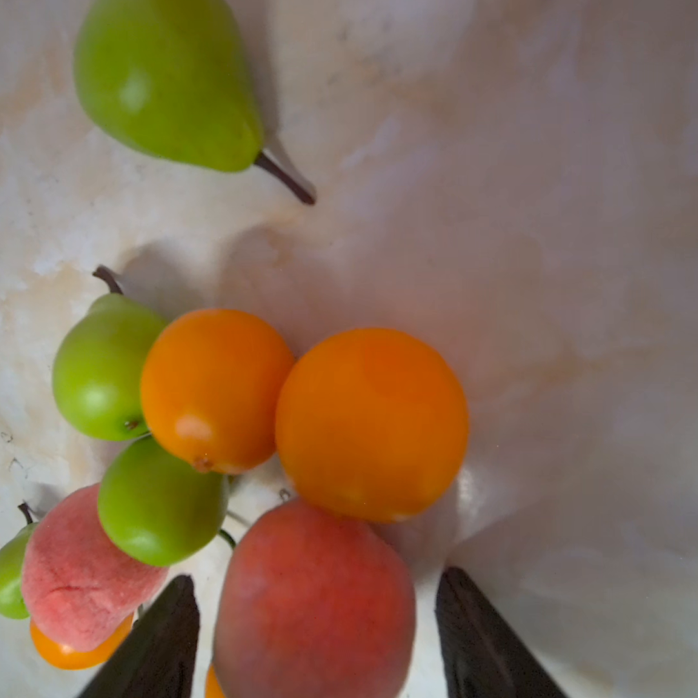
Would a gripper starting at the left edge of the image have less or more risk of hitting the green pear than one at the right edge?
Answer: more
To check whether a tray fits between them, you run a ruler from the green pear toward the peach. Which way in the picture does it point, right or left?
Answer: right
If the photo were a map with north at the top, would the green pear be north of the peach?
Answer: yes
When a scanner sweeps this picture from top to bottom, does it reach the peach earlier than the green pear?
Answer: no
